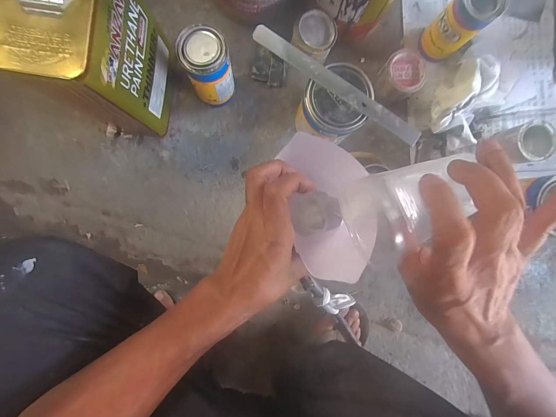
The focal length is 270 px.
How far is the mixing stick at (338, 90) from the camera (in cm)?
40.8
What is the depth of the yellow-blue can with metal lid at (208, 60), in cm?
45.7
